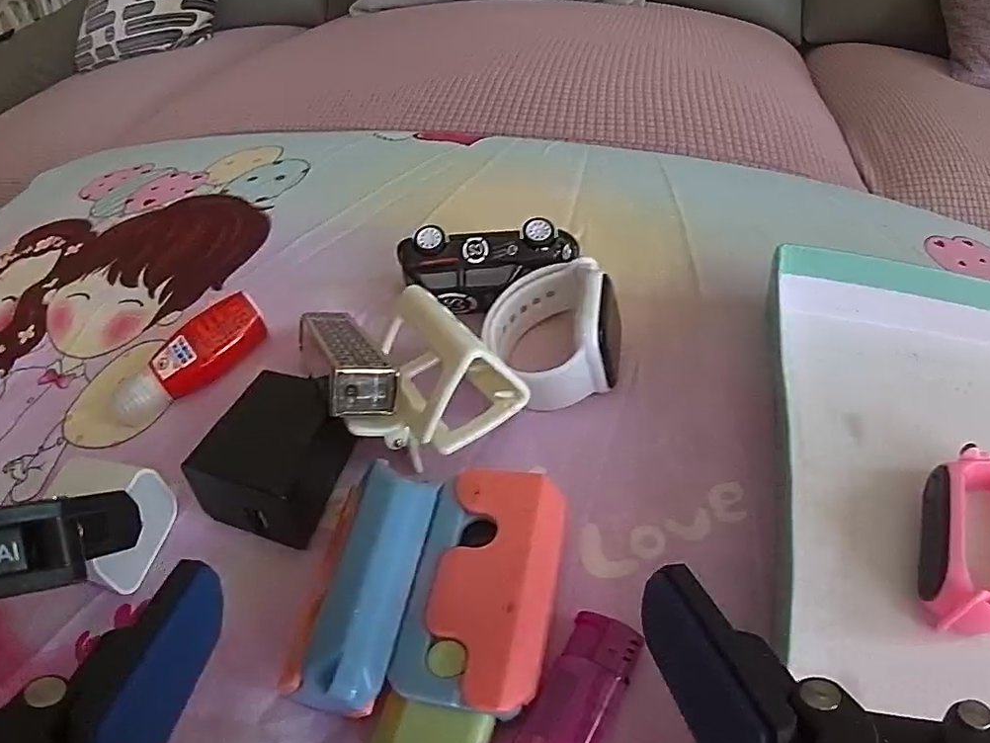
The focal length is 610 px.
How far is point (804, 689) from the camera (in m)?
0.066
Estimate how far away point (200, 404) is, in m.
0.243
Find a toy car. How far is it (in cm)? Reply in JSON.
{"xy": [462, 271], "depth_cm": 23.6}
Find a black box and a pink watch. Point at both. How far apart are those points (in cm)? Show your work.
Black box: pixel (265, 471), depth ≈ 17.9 cm
Pink watch: pixel (940, 521), depth ≈ 12.9 cm
Difference across the image ≈ 20.1 cm
Depth difference = 17.9 - 12.9 = 5.0 cm
Total distance = √(difference across the image² + depth difference²) = √(20.1² + 5.0²) = 20.7 cm
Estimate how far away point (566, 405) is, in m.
0.210
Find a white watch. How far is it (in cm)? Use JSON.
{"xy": [577, 288], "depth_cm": 21.1}
